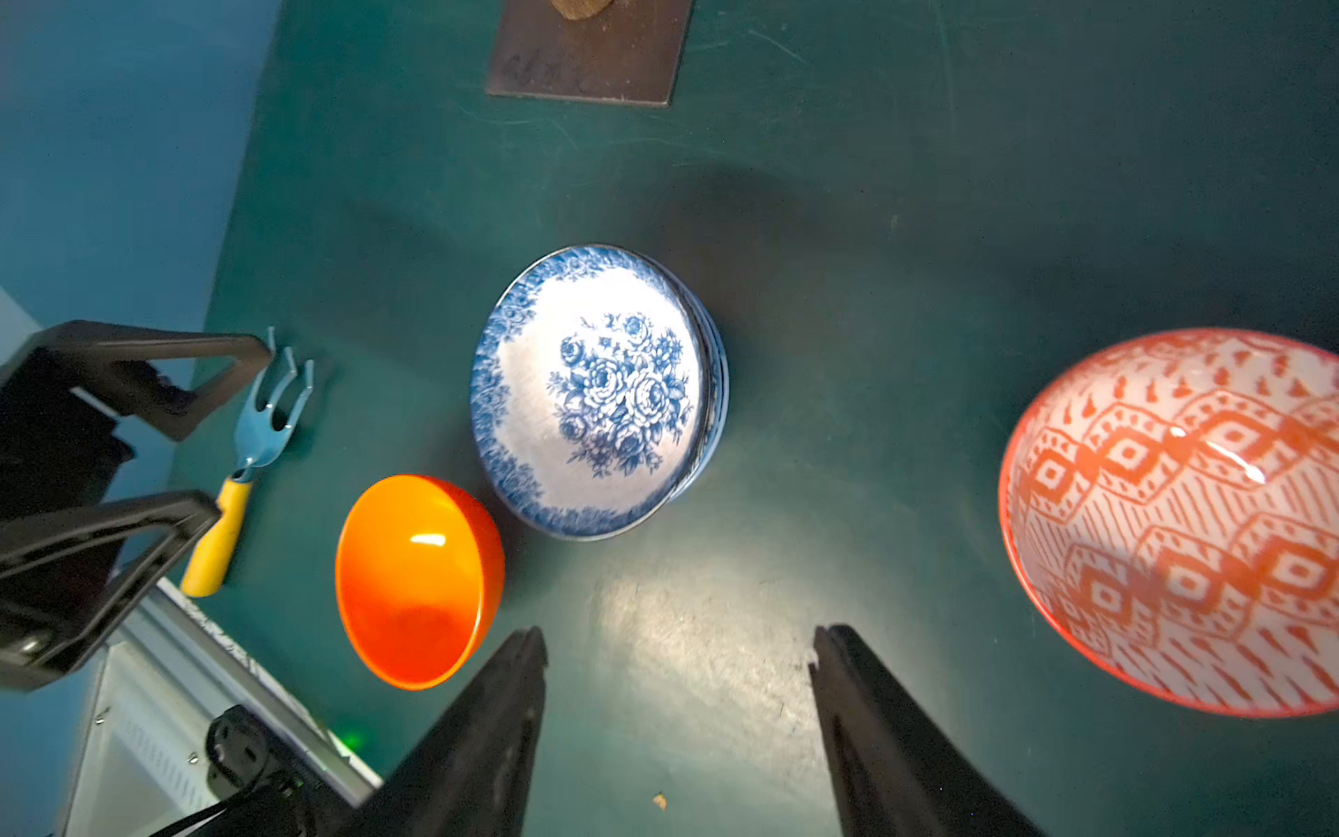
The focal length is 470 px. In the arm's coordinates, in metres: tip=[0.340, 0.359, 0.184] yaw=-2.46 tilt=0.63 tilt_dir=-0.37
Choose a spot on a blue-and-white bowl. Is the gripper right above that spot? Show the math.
Blue-and-white bowl: at (597, 413)
Where the gripper would land: (786, 528)
Gap right in the image ≈ -0.083 m
Gap up in the image ≈ 0.055 m
Image right, in the arm's axes = (cos(yaw), sin(yaw)) = (cos(-2.46), sin(-2.46)) = (-0.777, -0.630)
Image up, in the arm's axes = (-sin(yaw), cos(yaw)) = (0.630, -0.777)
Move = gap right · image right + gap up · image up = -0.083 · (-0.777, -0.630) + 0.055 · (0.630, -0.777) = (0.099, 0.010) m
Goal = tip + move = (0.340, 0.359) + (0.099, 0.010) = (0.439, 0.369) m
Length of the move = √(0.099² + 0.010²) = 0.100 m
Lined up (within 0.02 m)? 0.100 ≥ 0.02, so no
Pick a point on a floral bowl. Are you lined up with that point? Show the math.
Floral bowl: at (1169, 475)
Where the gripper would land: (786, 528)
Gap right in the image ≈ 0.154 m
Gap up in the image ≈ 0.031 m
Image right, in the arm's axes = (cos(yaw), sin(yaw)) = (cos(-2.46), sin(-2.46)) = (-0.777, -0.630)
Image up, in the arm's axes = (-sin(yaw), cos(yaw)) = (0.630, -0.777)
Move = gap right · image right + gap up · image up = 0.154 · (-0.777, -0.630) + 0.031 · (0.630, -0.777) = (-0.100, -0.121) m
Goal = tip + move = (0.340, 0.359) + (-0.100, -0.121) = (0.240, 0.238) m
Length of the move = √((-0.100)² + (-0.121)²) = 0.157 m
Lined up (within 0.02 m)? 0.157 ≥ 0.02, so no
